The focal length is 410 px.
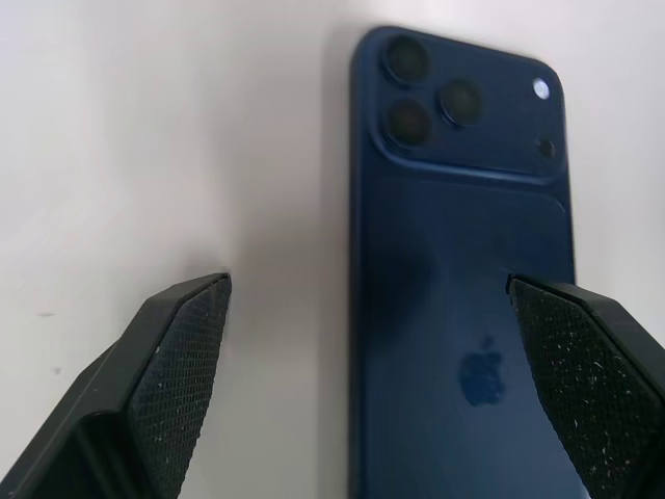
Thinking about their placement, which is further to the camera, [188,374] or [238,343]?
[238,343]

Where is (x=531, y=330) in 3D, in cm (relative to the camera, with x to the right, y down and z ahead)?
(4.4, 1.7, 9.0)

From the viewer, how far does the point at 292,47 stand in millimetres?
117

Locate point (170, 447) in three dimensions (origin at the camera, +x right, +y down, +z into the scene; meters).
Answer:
(-0.027, 0.032, 0.067)

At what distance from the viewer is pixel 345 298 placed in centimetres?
11.1

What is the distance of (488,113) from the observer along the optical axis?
0.125 meters

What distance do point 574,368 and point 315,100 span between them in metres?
0.092

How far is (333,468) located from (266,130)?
0.298 feet

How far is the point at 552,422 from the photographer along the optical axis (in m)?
0.081

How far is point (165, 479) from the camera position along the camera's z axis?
0.212ft

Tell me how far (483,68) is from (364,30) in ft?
0.127

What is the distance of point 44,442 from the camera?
5.3 cm

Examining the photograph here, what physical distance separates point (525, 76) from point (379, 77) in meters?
0.053

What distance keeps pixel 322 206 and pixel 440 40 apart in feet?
0.207

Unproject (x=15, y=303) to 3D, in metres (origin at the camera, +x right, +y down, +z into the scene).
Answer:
(-0.071, 0.012, 0.091)

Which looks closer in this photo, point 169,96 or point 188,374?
point 188,374

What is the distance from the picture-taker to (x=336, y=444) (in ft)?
0.346

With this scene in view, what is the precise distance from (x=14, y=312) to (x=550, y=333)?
0.116 m

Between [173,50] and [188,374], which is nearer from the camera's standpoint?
[188,374]

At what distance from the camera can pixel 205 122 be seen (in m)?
0.107

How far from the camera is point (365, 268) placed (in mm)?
105
